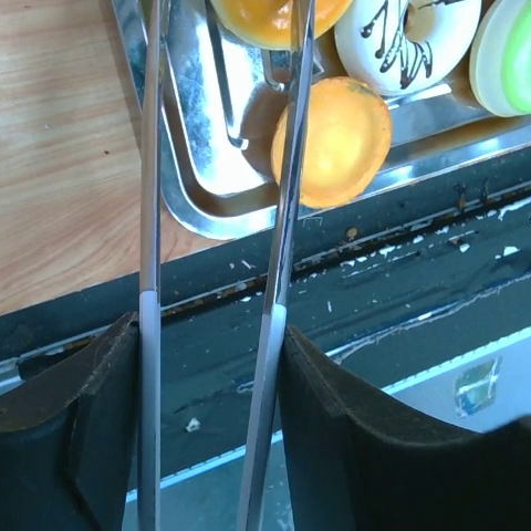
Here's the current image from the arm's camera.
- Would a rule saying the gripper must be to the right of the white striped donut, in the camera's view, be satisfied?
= no
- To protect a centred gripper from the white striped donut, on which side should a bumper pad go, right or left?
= right
